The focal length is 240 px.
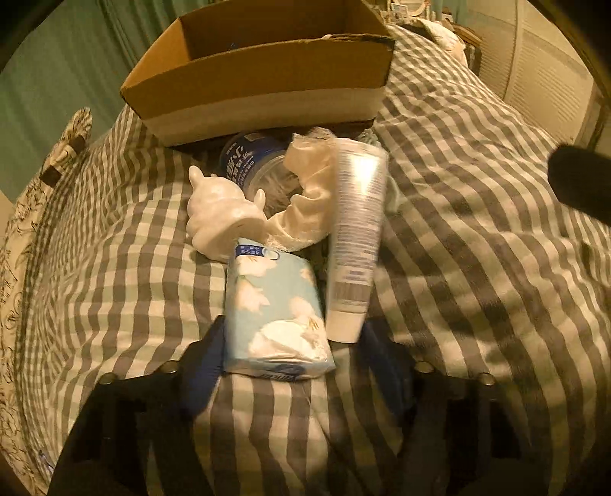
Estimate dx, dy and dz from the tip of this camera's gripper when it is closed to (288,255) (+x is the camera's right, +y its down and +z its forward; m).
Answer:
(-0.004, -0.038, 0.000)

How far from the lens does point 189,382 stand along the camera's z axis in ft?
0.216

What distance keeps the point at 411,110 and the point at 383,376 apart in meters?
0.225

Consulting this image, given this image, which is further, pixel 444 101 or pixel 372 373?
pixel 444 101

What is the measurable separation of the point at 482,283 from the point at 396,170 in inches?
4.00

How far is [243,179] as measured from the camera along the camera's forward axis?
0.164 m

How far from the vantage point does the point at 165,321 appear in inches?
3.82

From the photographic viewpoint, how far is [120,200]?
6.96 inches

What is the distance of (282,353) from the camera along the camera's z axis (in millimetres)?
90

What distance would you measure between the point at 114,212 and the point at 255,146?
144mm

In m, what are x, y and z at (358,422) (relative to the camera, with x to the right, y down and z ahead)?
(0.026, 0.068, 0.079)

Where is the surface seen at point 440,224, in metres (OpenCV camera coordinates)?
(0.073, -0.019, 0.103)

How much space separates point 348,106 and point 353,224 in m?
0.117

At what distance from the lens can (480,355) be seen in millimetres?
71

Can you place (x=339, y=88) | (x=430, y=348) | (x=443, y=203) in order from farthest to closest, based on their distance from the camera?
(x=339, y=88)
(x=443, y=203)
(x=430, y=348)

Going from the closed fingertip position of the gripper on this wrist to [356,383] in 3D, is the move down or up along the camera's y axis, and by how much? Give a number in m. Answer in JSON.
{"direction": "down", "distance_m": 0.020}

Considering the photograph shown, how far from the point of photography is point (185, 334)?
9.6 centimetres

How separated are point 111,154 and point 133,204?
0.185 metres

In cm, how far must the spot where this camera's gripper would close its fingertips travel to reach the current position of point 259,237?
5.5

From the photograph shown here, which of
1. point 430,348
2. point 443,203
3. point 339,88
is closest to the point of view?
point 430,348

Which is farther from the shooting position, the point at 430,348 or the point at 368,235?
the point at 368,235

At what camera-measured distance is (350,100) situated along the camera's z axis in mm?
152

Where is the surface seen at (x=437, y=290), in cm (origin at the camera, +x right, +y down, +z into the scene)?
(6.6, 1.4, 9.5)

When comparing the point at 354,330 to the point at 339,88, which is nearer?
the point at 354,330

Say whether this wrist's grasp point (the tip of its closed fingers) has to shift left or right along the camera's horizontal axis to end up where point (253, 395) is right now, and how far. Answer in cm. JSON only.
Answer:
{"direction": "left", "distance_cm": 1.8}

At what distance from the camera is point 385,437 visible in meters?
0.068

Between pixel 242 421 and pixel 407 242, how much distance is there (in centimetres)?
11.6
